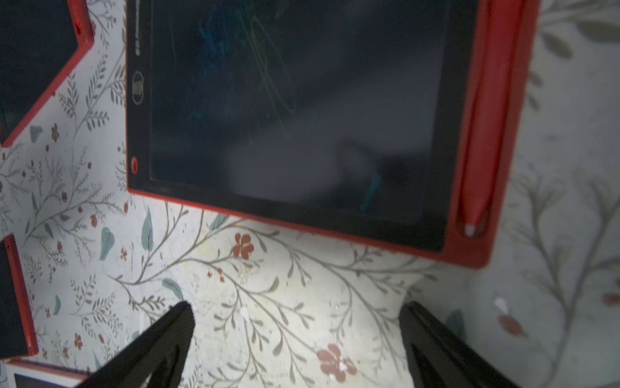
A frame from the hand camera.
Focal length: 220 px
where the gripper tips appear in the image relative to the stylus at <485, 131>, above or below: Below.
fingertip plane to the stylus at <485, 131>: 2 centimetres.
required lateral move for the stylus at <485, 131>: Right.
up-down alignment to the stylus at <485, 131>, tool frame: Up 7 centimetres.
